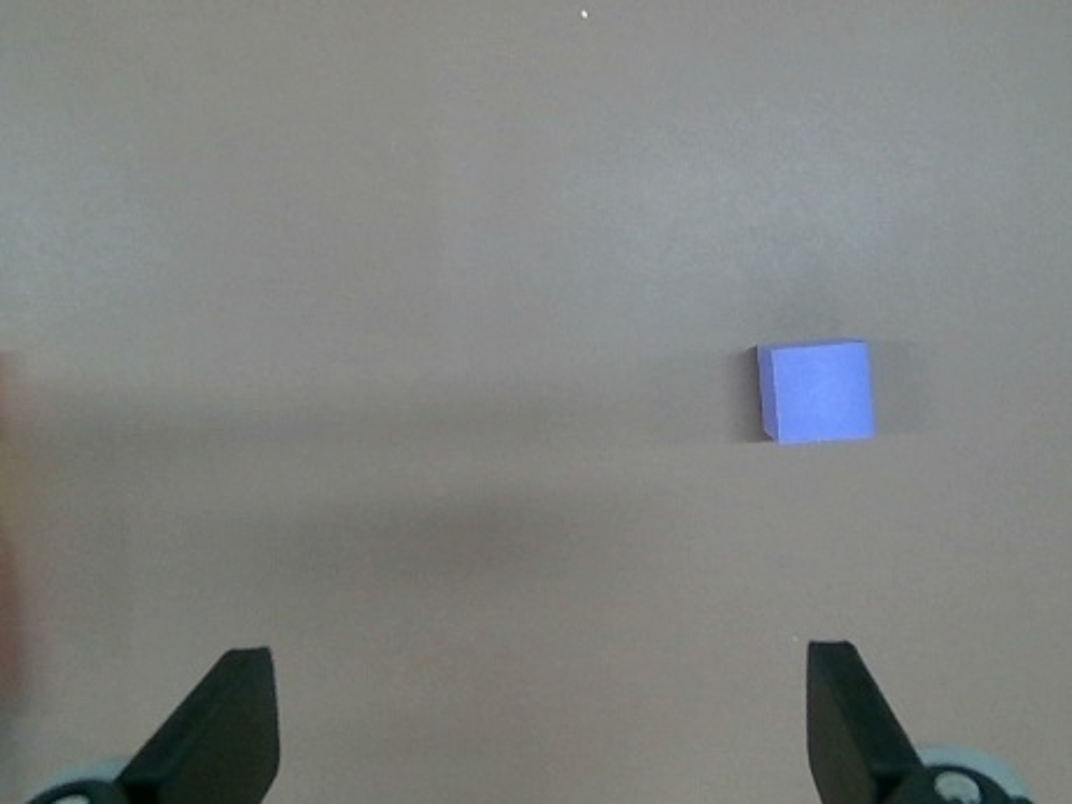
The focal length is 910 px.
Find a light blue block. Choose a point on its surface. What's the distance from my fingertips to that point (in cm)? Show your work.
Where the fingertips would meet: at (543, 660), depth ≈ 16.4 cm
Light blue block: at (816, 381), depth ≈ 56.3 cm
Ahead = object depth - fingertip depth = 56.3 - 16.4 = 39.9 cm
Right of the fingertips ≈ 14.4 cm
Down from the fingertips ≈ -2.9 cm
Distance = sqrt(ahead^2 + right^2 + down^2) = sqrt(39.9^2 + 14.4^2 + (-2.9)^2) = 42.5 cm
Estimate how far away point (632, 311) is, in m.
0.62
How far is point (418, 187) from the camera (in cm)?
61.4
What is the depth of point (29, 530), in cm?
62.6
